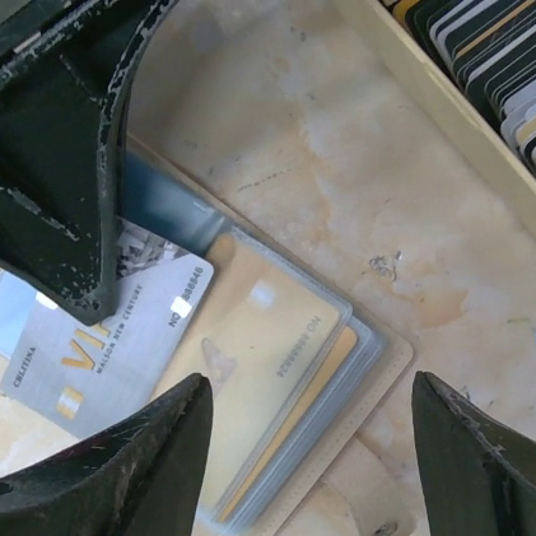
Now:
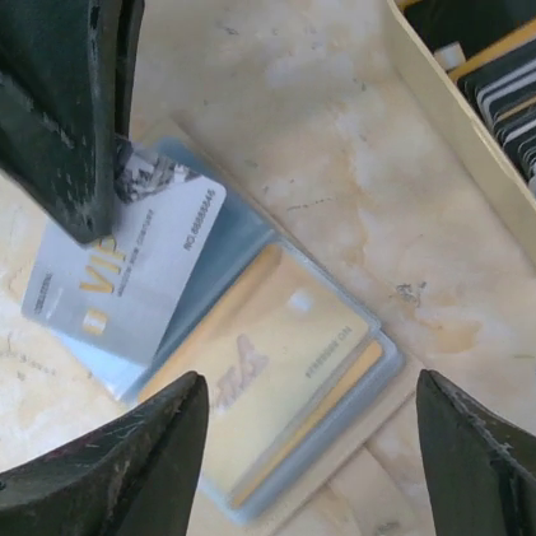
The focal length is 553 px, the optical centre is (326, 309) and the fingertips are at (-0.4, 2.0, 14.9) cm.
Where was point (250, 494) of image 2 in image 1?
[237, 505]
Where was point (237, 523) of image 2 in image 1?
[230, 534]
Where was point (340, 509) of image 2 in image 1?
[338, 505]
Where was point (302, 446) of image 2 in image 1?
[288, 446]
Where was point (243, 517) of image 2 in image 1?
[237, 527]
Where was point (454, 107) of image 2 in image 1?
[403, 49]
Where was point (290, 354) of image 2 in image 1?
[259, 353]
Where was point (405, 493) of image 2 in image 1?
[402, 482]
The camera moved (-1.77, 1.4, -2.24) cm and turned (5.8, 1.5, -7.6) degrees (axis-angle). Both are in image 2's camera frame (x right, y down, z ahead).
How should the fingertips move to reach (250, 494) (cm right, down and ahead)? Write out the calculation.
Same point in image 1: (237, 505)
Lens distortion: small
With the camera's turn undone = (237, 505) rotated by (-5.8, -1.5, 7.6) degrees = (188, 556)
Parallax in x = 188 − 250 = -62 px
Pixels from centre = 188 − 326 = -138 px
Depth = (focal length × move right − pixels from centre × move ahead) ÷ parallax = (553 × (-1.77) − (-138) × (-2.24)) ÷ (-62) = (-978.81 − 309.12) ÷ (-62) = -1287.93 ÷ (-62) = 20.8 cm
Right of the camera = (x − centre x) × depth ÷ focal length = (250 − 326) × 20.8 ÷ 553 = -2.9 cm
Down from the camera = (y − centre y) × depth ÷ focal length = (494 − 309) × 20.8 ÷ 553 = 7.0 cm
From the fingertips = (right, down, depth) − fingertips = (-2.9, 7.0, 20.8) − (-0.4, 2.0, 14.9) = (-2.5, 5.0, 5.9) cm
Would the fingertips close on that exact spot? no
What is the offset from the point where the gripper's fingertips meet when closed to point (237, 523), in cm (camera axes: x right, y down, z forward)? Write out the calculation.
Same point in image 1: (230, 534)
Lens distortion: small
With the camera's turn undone = (230, 534) rotated by (-5.8, -1.5, 7.6) degrees = (176, 587)
Parallax in y = 587 − 523 = 64 px
Pixels from centre = 587 − 309 = 278 px
Depth = (focal length × move down − pixels from centre × move ahead) ÷ parallax = (553 × 1.4 − 278 × (-2.24)) ÷ 64 = (774.2 − (-622.72)) ÷ 64 = 1396.92 ÷ 64 = 21.8 cm
Right of the camera = (x − centre x) × depth ÷ focal length = (237 − 326) × 21.8 ÷ 553 = -3.5 cm
Down from the camera = (y − centre y) × depth ÷ focal length = (523 − 309) × 21.8 ÷ 553 = 8.4 cm
From the fingertips = (right, down, depth) − fingertips = (-3.5, 8.4, 21.8) − (-0.4, 2.0, 14.9) = (-3.1, 6.4, 6.9) cm
Would the fingertips close on that exact spot? no
